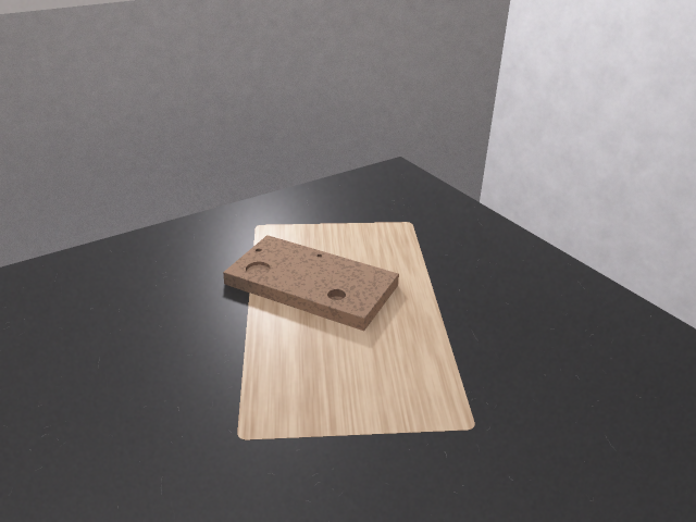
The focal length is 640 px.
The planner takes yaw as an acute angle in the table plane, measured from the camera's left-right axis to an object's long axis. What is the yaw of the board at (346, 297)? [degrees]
27 degrees

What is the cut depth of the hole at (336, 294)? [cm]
1.0 cm

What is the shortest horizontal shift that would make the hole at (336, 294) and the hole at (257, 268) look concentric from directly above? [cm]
10.7 cm

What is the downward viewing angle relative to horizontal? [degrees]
34 degrees

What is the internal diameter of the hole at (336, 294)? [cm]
2.1 cm

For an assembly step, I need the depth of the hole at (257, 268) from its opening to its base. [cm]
0.5 cm

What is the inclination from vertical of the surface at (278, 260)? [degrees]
90 degrees

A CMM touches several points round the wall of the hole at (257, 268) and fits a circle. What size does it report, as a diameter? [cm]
2.9 cm

